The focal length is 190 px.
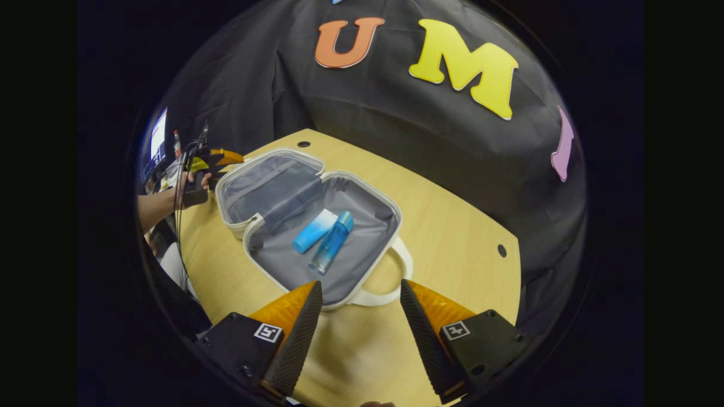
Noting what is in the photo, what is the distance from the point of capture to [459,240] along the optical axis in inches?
18.65

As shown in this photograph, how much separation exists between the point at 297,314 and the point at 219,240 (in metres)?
0.359

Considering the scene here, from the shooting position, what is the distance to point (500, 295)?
1.144ft

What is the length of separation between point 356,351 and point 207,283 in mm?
317

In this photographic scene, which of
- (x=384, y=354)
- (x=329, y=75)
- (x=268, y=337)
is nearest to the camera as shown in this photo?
(x=268, y=337)

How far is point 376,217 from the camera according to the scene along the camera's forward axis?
1.386 feet

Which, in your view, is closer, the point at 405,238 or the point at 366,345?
the point at 366,345

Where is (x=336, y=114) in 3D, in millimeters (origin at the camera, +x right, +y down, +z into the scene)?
(-97, -399, 680)

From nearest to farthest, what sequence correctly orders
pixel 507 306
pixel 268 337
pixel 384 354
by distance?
pixel 268 337, pixel 384 354, pixel 507 306

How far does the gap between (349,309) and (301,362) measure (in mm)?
245

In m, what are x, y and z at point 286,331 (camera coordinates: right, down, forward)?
(-0.040, 0.076, 0.075)

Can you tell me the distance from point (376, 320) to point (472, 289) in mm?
249

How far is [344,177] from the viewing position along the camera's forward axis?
0.432 metres

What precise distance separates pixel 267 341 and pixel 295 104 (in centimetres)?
82.3

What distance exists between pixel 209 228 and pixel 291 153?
309 mm

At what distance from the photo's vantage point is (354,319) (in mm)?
279

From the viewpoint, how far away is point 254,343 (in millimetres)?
54

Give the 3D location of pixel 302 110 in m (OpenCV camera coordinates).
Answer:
(-0.231, -0.431, 0.674)

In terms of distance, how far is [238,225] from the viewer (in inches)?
11.52

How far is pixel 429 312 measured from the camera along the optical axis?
0.097 meters

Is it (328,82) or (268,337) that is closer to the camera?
(268,337)

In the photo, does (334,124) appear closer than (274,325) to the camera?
No

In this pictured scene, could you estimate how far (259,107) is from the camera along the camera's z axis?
647 mm
